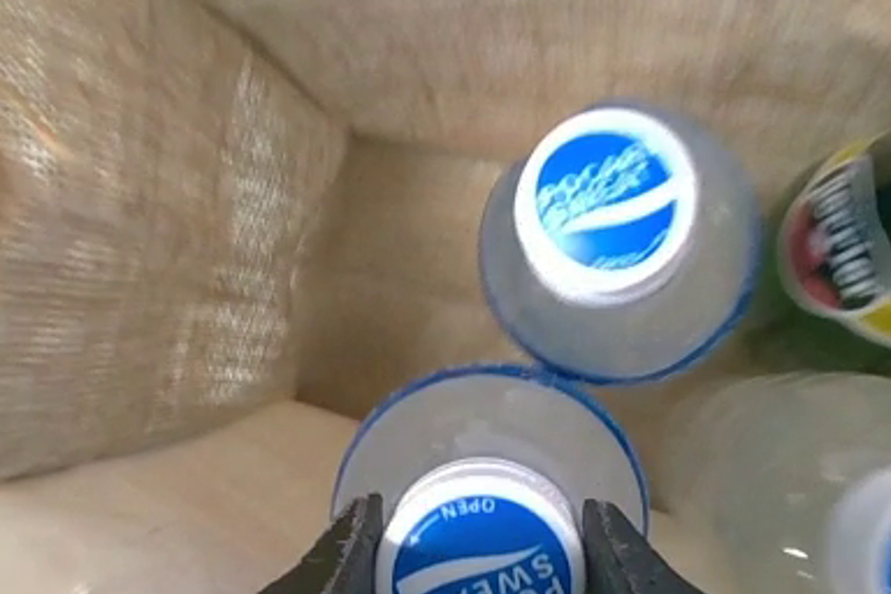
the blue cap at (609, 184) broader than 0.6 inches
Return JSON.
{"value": true}
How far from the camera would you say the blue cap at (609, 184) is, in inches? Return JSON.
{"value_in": 6.0}
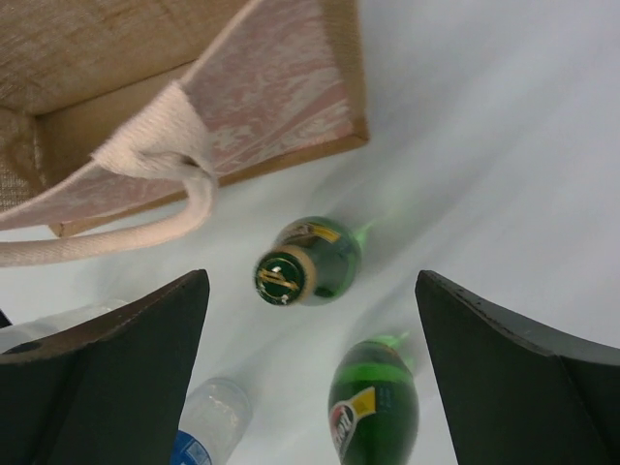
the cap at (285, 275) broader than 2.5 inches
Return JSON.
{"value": false}
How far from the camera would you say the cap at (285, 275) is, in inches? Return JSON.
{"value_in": 6.8}
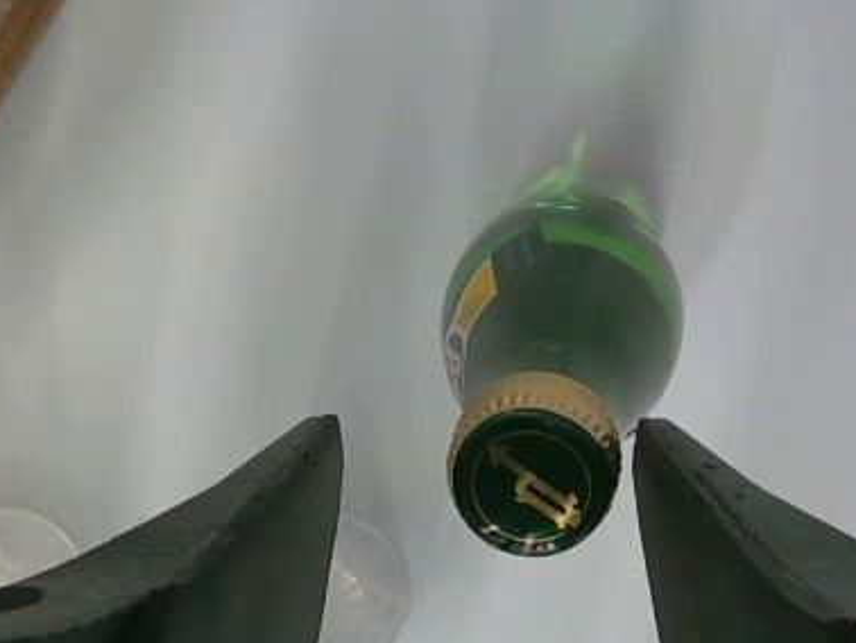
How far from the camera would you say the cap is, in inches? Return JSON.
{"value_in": 5.4}
